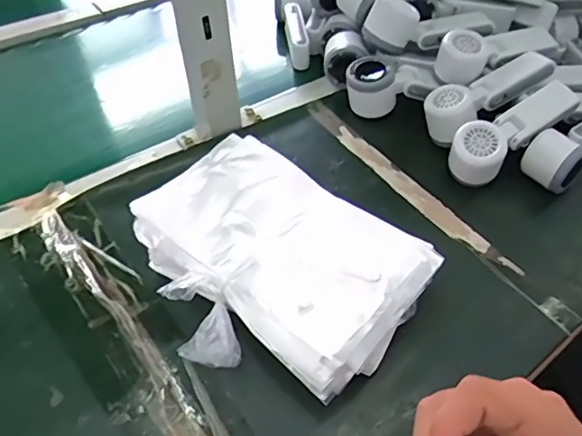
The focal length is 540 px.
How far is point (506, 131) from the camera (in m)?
0.587
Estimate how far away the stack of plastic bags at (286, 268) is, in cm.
47.4
